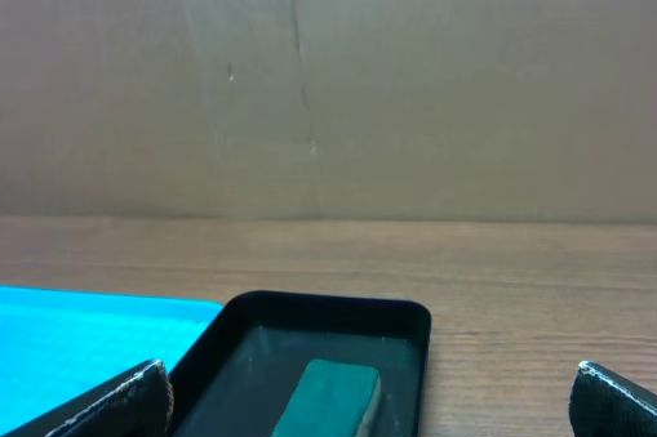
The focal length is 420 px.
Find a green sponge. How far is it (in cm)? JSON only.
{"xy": [322, 431], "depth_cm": 26.7}
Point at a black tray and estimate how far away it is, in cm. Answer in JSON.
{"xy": [275, 329], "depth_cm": 40.9}
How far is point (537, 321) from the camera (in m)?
0.403
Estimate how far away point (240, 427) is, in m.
0.307
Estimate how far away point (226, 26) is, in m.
0.544
